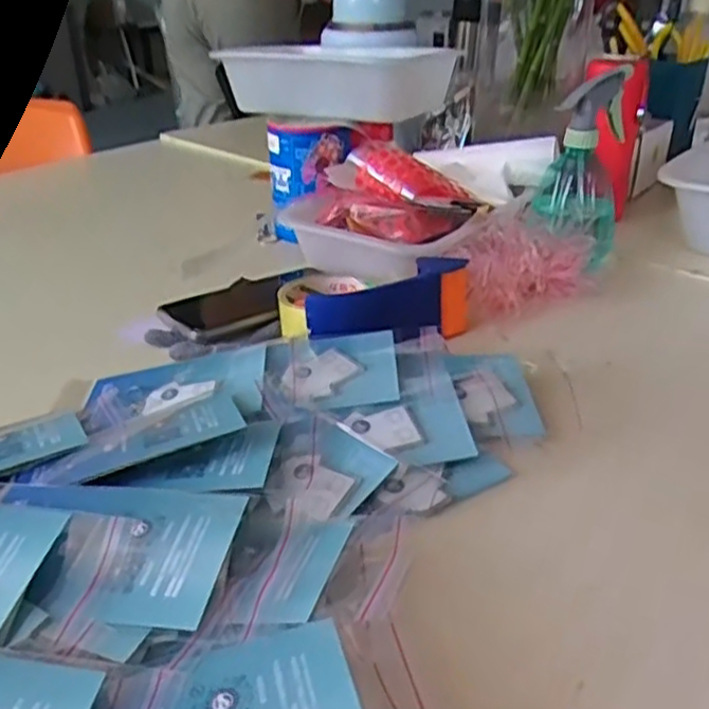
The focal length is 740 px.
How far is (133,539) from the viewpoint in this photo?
0.36 m

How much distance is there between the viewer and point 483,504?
1.425ft

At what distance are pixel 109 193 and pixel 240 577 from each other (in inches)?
39.49

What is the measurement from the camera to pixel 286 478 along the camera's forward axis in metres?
0.44

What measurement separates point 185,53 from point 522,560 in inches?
70.44

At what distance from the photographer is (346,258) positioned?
2.276ft

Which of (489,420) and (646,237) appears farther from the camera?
(646,237)

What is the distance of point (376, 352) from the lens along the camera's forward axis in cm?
54.0

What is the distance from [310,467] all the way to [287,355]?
0.11 meters

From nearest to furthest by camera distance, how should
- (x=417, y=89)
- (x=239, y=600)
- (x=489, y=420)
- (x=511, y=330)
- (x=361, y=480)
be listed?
(x=239, y=600) < (x=361, y=480) < (x=489, y=420) < (x=511, y=330) < (x=417, y=89)

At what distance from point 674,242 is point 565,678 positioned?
59.1cm

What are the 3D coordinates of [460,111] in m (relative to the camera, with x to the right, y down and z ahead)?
(0.128, -0.292, 0.892)

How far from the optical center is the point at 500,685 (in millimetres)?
321

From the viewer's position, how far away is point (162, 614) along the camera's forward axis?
32.3 centimetres

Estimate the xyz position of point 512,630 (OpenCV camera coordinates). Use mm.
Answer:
(76, 132, 356)

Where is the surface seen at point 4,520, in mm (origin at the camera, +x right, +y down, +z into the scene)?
(-171, 81, 363)

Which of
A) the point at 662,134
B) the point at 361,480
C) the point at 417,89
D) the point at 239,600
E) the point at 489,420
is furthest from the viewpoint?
the point at 662,134

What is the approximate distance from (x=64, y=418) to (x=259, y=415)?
137 mm

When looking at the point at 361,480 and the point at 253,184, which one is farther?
the point at 253,184

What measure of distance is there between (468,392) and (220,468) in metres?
0.18

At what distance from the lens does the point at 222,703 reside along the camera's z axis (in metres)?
0.28

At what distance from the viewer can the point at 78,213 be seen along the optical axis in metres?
1.20

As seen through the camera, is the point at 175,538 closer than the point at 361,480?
Yes
